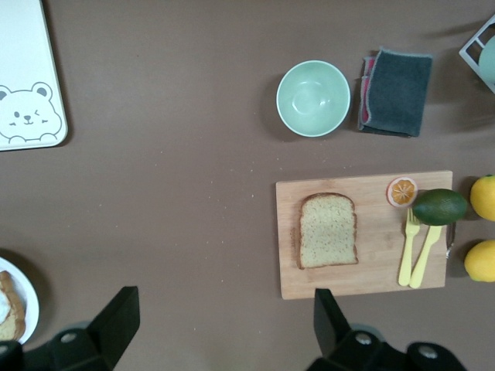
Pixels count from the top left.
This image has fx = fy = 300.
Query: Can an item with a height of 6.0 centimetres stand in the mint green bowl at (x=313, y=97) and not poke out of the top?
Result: Nope
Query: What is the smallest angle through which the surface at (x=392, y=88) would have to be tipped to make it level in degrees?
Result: 4°
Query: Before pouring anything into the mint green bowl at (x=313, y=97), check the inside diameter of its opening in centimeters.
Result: 10.9 centimetres
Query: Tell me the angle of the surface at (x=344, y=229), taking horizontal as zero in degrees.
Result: 4°
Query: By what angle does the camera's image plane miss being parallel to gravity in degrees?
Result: 79°
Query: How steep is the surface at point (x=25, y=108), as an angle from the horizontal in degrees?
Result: 1°
